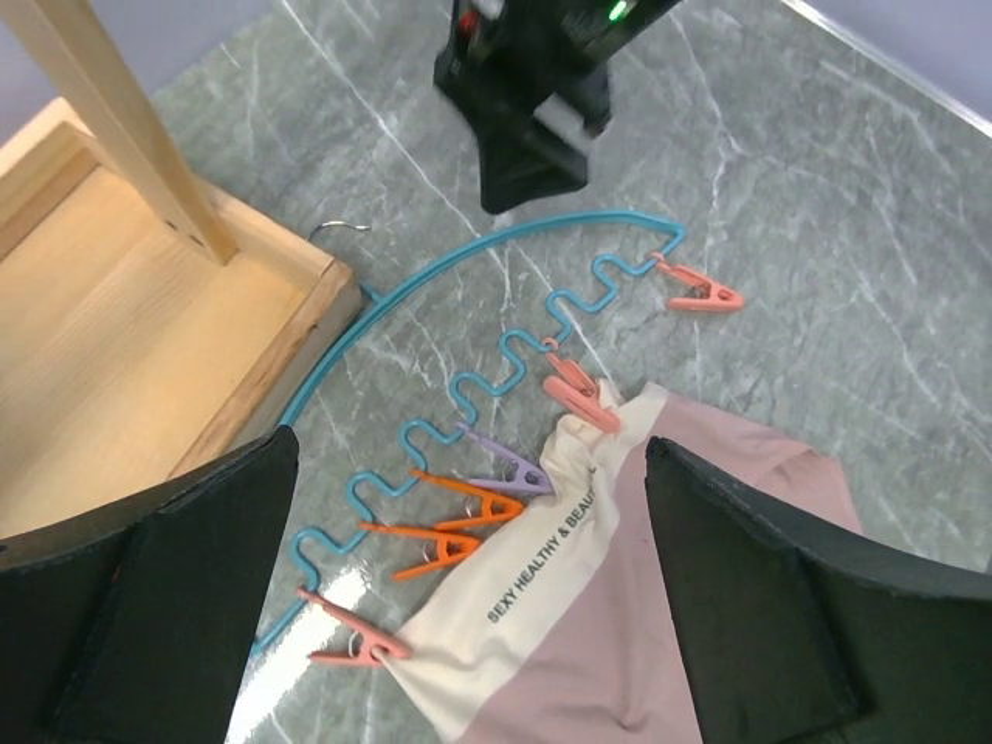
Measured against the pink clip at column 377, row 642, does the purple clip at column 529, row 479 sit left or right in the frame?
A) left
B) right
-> B
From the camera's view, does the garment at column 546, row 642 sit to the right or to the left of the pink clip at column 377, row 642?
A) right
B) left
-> A
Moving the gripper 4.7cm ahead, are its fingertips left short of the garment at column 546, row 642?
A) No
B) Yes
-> A
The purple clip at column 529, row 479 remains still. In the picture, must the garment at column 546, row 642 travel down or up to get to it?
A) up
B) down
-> A
